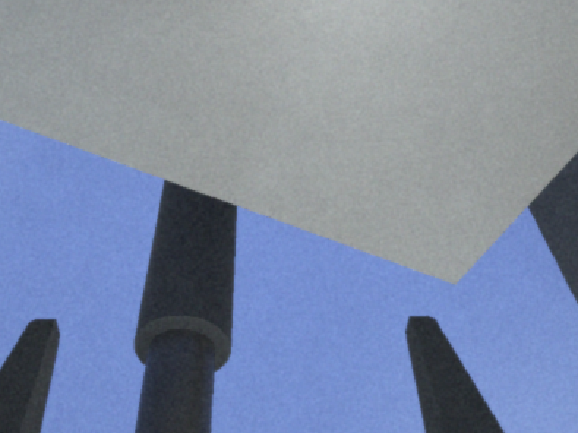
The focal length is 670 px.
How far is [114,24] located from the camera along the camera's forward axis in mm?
433

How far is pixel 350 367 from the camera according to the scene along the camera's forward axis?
220.1cm

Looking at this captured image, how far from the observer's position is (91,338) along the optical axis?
207.2 cm

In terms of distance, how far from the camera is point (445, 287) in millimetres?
1973

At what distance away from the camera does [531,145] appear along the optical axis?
1.673 feet

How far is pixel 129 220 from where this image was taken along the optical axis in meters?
1.768

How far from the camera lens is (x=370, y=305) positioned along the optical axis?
2.012m

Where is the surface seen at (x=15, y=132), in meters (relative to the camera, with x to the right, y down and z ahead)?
(-0.661, -0.203, 1.576)

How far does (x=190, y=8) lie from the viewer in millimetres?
428

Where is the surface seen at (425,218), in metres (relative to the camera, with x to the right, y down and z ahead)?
(0.111, 0.001, 0.554)

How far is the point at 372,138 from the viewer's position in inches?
19.69

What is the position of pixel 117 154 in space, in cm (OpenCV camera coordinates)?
(-13.0, -4.7, 50.1)
